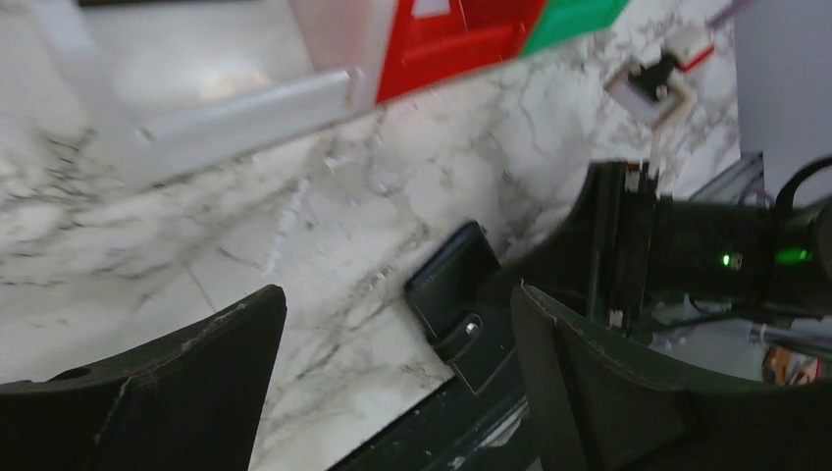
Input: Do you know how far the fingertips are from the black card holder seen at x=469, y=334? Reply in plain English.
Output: My estimate: 158 mm.
